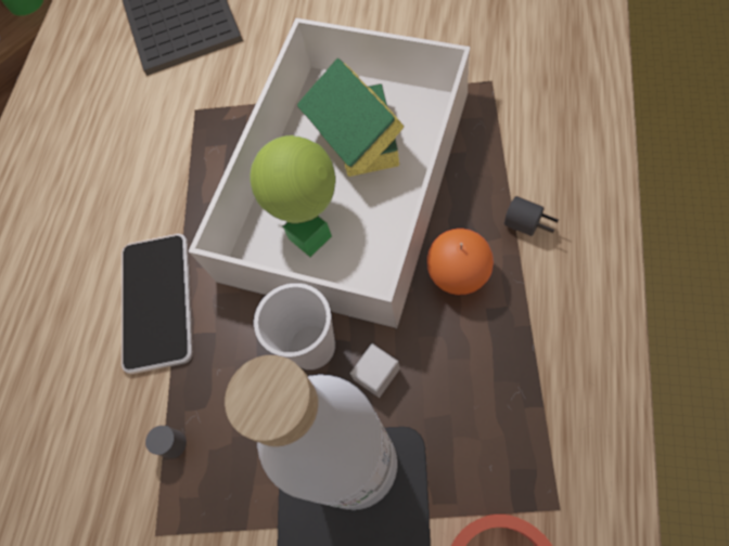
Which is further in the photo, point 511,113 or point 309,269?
point 511,113

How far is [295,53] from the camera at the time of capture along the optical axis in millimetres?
688

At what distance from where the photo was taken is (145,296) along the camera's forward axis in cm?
63.5

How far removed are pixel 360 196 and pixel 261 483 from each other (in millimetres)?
311

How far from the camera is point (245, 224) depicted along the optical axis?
662 millimetres

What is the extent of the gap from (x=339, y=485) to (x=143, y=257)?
0.453 metres

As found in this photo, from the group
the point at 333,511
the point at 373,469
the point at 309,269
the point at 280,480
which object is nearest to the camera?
the point at 280,480

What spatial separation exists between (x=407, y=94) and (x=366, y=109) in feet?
0.388

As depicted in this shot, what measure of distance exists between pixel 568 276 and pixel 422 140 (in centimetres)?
22.5

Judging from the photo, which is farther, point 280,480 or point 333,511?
point 333,511

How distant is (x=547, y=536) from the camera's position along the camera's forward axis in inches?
19.95

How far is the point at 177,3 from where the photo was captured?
0.792 metres

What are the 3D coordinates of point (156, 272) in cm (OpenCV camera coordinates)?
(-22.0, -0.1, 64.5)

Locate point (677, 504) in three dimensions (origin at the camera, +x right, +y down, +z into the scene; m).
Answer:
(0.657, 0.486, 1.224)

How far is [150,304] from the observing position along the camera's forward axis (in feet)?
2.068

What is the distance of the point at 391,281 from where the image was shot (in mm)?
615

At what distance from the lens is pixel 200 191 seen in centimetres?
69.0

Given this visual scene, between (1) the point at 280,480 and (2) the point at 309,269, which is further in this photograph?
(2) the point at 309,269

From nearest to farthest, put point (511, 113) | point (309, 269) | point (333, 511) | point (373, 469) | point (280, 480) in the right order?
1. point (280, 480)
2. point (373, 469)
3. point (333, 511)
4. point (309, 269)
5. point (511, 113)

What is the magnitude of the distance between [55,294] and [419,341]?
39.5 centimetres

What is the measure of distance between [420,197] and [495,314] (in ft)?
0.456

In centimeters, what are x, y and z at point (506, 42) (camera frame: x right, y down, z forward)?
(17.4, -28.3, 72.6)

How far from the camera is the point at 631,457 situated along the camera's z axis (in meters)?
0.523
